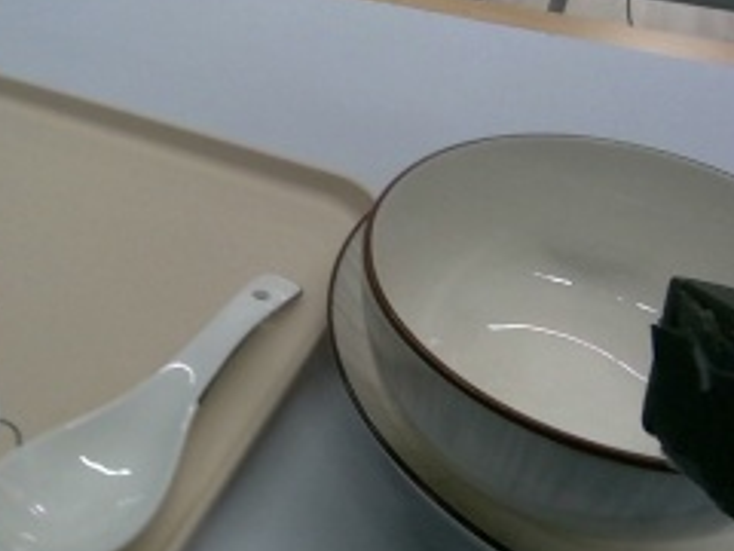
**Need the farther of point [301, 111] and point [441, 7] from the camera.
A) point [301, 111] B) point [441, 7]**
B

**Estimate how far point [282, 319] lies from point [521, 93] in the physical scene.
A) 224 millimeters B) 127 millimeters**
A

**Identify whichever of point [521, 93] and point [493, 237] lies farther from the camera.
A) point [521, 93] B) point [493, 237]**
A

**Which is nearer to the camera, would you say: point [68, 540] or point [282, 319]?
A) point [282, 319] B) point [68, 540]**
B

**So how far away from us is point [175, 430] in this picture?
A) 194 millimeters B) 354 millimeters C) 106 millimeters D) 58 millimeters**
A

**Distance, point [301, 111] to point [441, 7]?
A) 229 millimeters B) 32 millimeters C) 62 millimeters D) 119 millimeters**
A

**dist point [175, 430] to point [68, 540]?
A) 42 millimeters B) 26 millimeters**
A

